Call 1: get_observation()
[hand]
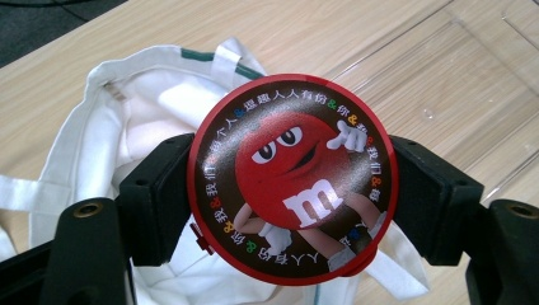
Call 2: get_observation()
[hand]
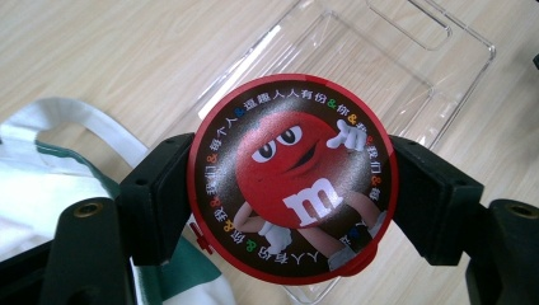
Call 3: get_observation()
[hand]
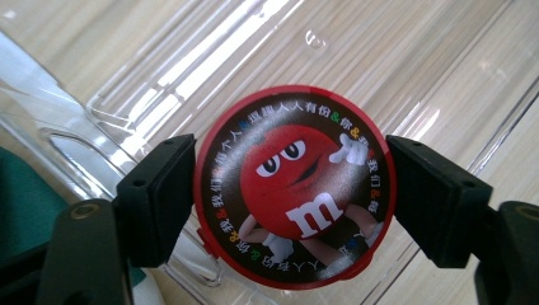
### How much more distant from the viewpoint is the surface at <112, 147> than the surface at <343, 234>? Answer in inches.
3.5

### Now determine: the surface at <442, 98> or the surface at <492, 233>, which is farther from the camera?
surface at <442, 98>

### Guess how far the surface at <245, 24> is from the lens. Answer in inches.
6.8

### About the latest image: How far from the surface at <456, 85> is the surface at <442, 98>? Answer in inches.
0.5

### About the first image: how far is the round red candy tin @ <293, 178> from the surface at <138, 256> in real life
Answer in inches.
1.8

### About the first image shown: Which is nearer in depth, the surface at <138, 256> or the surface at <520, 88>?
surface at <138, 256>

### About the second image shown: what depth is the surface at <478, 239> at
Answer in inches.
2.7

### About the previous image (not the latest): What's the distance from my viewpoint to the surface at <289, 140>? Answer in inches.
3.0

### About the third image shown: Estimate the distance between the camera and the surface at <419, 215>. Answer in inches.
3.1

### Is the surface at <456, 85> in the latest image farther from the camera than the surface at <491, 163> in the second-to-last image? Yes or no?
No.

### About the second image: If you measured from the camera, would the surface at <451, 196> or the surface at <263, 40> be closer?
surface at <451, 196>

